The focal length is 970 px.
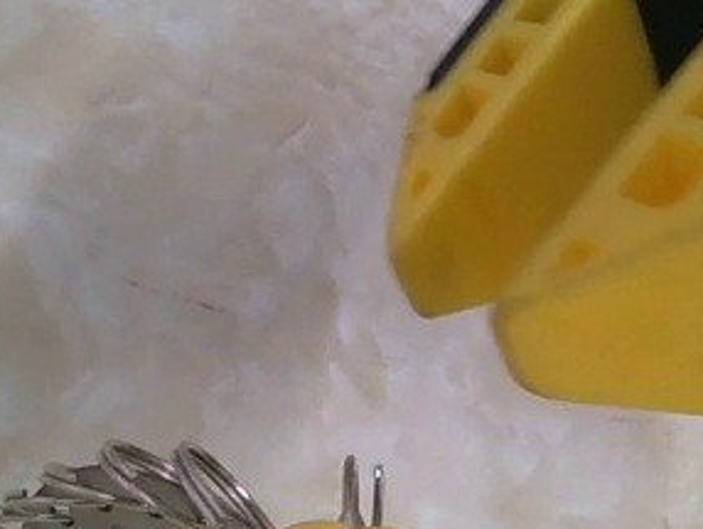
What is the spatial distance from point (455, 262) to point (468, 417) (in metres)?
0.159

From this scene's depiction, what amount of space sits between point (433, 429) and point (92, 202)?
13.5 cm

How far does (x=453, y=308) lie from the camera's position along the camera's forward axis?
0.508 feet

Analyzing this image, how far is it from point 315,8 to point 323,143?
8.5 cm

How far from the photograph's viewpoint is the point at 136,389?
0.283m

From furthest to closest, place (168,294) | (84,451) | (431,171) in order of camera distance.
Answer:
(168,294), (84,451), (431,171)

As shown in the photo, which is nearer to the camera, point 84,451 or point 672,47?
point 672,47

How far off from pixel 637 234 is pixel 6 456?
20.3 centimetres

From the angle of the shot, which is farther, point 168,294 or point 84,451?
point 168,294

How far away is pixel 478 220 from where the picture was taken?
151mm

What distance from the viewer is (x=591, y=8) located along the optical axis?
15.0 cm

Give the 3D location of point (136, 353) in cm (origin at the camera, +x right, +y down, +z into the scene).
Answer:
(-6.4, 2.6, 29.1)

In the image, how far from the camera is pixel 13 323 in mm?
288

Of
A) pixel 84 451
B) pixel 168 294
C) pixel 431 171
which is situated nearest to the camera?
pixel 431 171

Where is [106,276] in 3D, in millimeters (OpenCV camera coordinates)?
(-77, 4, 306)

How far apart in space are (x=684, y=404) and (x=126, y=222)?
0.767 feet

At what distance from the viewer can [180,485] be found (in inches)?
4.69

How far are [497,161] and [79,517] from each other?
79 millimetres

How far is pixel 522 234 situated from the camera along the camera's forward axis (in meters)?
0.156

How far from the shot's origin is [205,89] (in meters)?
0.370

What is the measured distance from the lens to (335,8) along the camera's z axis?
0.421 m

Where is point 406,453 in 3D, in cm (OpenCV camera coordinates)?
(1.6, 5.6, 29.0)
